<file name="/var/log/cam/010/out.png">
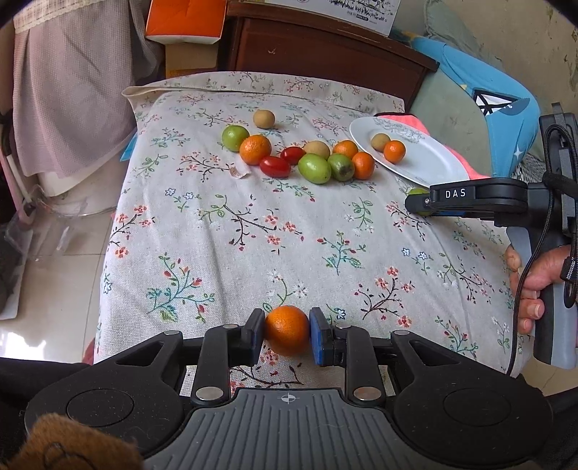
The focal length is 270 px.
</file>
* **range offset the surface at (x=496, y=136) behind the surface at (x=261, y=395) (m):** 0.313
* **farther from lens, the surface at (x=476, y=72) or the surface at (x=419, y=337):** surface at (x=476, y=72)
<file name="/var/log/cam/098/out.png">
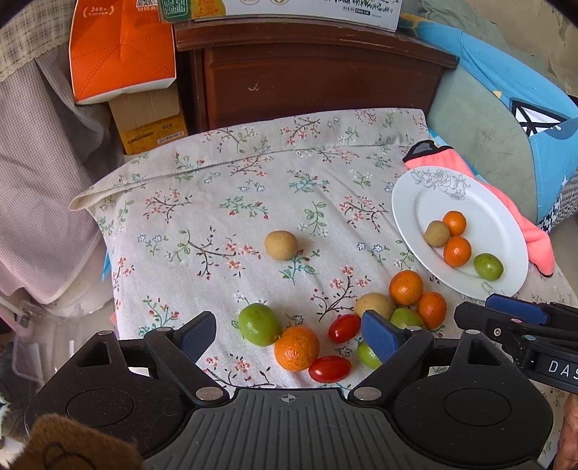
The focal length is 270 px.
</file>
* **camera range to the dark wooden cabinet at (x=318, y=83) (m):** 0.338
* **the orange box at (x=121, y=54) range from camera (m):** 0.256
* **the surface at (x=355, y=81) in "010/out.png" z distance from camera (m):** 0.499
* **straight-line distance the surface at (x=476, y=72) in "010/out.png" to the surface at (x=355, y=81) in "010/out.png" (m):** 0.280
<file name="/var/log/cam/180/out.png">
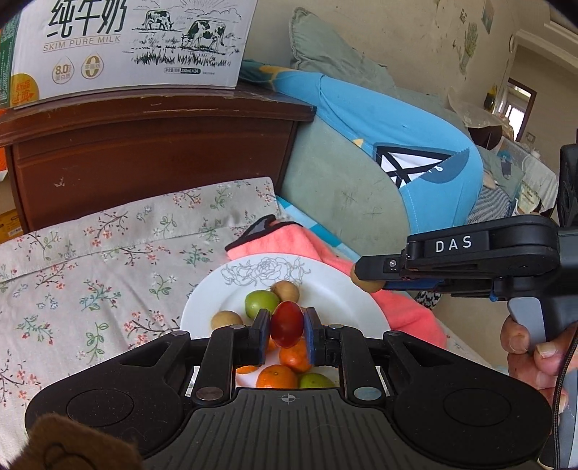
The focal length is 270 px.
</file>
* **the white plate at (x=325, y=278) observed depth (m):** 0.303
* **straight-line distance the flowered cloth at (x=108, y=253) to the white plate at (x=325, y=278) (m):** 0.264
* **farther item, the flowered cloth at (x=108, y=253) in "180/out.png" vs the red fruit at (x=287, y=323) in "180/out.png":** flowered cloth
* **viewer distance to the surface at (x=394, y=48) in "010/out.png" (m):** 0.430
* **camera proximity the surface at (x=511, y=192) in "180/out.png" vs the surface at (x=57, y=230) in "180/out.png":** surface at (x=57, y=230) in "180/out.png"
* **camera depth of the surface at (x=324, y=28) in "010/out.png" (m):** 0.383
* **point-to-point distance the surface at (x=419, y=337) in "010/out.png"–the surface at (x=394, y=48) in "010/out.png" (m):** 0.603
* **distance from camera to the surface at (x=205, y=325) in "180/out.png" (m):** 0.229
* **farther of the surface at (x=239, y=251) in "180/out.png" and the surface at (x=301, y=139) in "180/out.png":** surface at (x=301, y=139) in "180/out.png"
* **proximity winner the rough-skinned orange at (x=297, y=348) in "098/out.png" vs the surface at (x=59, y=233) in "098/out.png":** rough-skinned orange at (x=297, y=348) in "098/out.png"
